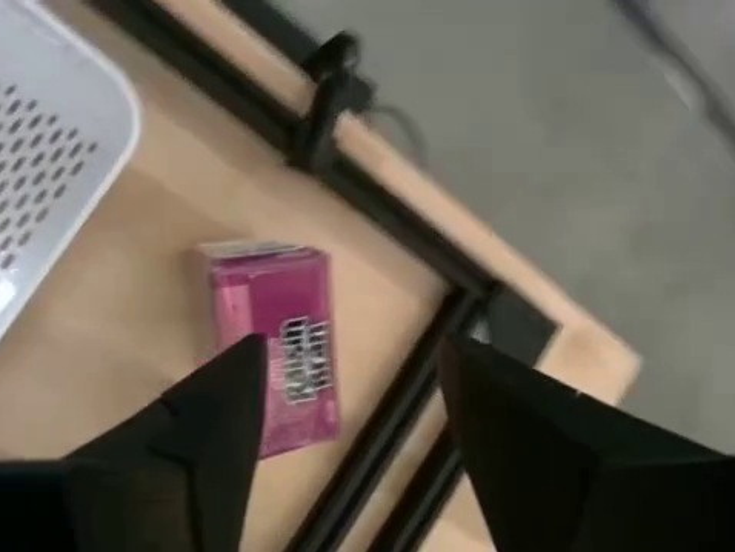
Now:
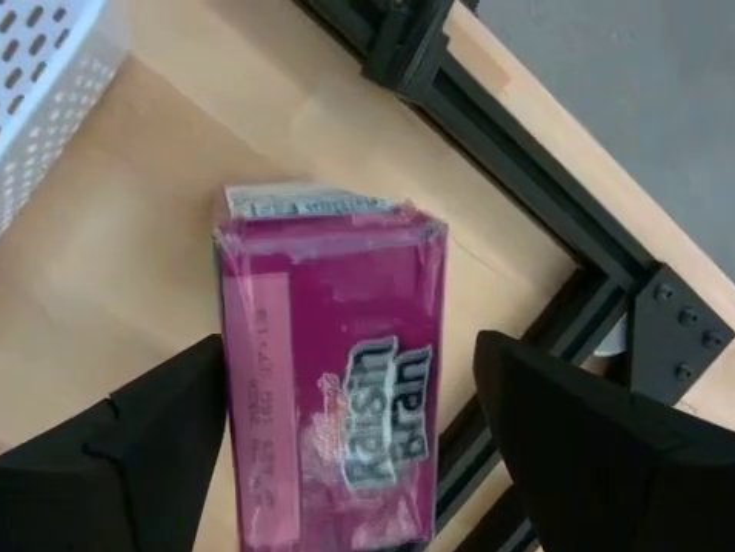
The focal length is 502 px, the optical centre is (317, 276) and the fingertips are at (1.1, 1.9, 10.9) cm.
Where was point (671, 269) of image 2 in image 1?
[508, 285]
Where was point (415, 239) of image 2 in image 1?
[313, 263]
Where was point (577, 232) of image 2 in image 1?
[443, 264]
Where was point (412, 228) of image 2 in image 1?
[312, 257]
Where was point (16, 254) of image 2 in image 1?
[39, 303]
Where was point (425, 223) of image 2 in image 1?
[319, 255]
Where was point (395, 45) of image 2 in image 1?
[306, 146]
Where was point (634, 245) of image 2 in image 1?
[479, 270]
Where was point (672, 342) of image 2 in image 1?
[520, 334]
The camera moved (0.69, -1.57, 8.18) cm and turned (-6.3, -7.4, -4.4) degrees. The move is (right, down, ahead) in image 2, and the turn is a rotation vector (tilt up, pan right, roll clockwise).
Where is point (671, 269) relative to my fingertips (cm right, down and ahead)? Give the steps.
In image 1: (508, 285)
Lens distortion: small
Corrected for the turn = (508, 285) rotated by (6.3, 7.4, 4.4) degrees = (588, 247)
Disparity in x = 588 - 671 = -83 px
Pixels from centre = 588 - 317 = 271 px
Depth = (focal length * move right - pixels from centre * move ahead) / disparity = (502 * 0.69 - 271 * 8.18) / (-83) = (346.38 - 2216.78) / (-83) = -1870.4 / (-83) = 22.5 cm
Right of the camera: about 16.1 cm
Down from the camera: about -0.3 cm
From the fingertips = (right, down, depth) - fingertips = (16.1, -0.3, 22.5) - (1.1, 1.9, 10.9) = (15.0, -2.2, 11.6) cm
Between the fingers? no
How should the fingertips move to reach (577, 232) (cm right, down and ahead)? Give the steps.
In image 1: (443, 264)
Lens distortion: small
Corrected for the turn = (443, 264) rotated by (6.3, 7.4, 4.4) degrees = (519, 219)
Disparity in x = 519 - 577 = -58 px
Pixels from centre = 519 - 317 = 202 px
Depth = (focal length * move right - pixels from centre * move ahead) / disparity = (502 * 0.69 - 202 * 8.18) / (-58) = (346.38 - 1652.36) / (-58) = -1305.98 / (-58) = 22.5 cm
Right of the camera = (x - centre x) * depth / focal length = (577 - 317) * 22.5 / 502 = 11.7 cm
Down from the camera = (y - centre y) * depth / focal length = (232 - 276) * 22.5 / 502 = -2.0 cm
From the fingertips = (right, down, depth) - fingertips = (11.7, -2.0, 22.5) - (1.1, 1.9, 10.9) = (10.6, -3.9, 11.6) cm
Between the fingers? no
